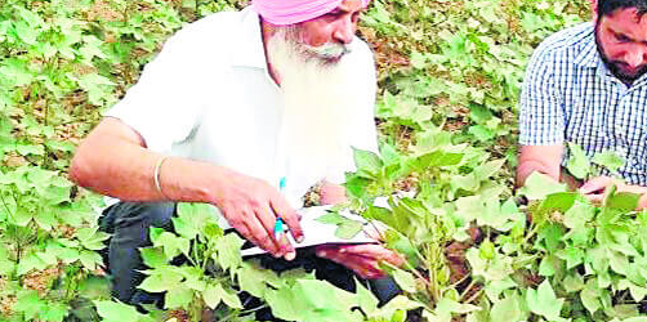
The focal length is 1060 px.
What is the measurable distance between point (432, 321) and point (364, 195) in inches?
11.6

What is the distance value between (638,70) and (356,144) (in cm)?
81

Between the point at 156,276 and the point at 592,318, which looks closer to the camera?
the point at 156,276

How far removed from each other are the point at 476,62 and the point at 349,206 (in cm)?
193

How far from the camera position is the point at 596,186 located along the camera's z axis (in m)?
2.66

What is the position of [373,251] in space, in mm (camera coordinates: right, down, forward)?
(123, 224, 2623)

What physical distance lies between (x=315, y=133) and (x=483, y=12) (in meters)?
1.82

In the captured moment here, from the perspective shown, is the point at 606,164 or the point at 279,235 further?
the point at 606,164

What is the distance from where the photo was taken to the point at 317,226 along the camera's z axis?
2532 millimetres

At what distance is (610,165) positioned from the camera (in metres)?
2.69

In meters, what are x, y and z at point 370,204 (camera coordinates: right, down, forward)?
(0.09, 0.08, 1.91)

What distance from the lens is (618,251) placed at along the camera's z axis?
233 centimetres

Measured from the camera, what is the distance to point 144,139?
8.04ft

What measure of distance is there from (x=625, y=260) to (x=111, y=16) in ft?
10.2

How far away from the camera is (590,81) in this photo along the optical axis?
9.71 feet

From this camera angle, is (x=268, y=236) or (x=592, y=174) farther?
(x=592, y=174)

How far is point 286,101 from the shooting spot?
2654 millimetres

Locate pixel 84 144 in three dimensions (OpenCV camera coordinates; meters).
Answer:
(-0.53, -0.04, 2.43)

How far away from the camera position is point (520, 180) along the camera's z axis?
303cm

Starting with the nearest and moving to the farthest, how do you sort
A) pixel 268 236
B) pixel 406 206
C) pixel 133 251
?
pixel 406 206 → pixel 268 236 → pixel 133 251

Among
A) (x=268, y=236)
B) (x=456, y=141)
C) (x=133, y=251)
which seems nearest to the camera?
(x=268, y=236)

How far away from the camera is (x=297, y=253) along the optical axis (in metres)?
2.65

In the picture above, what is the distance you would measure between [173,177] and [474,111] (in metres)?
1.46
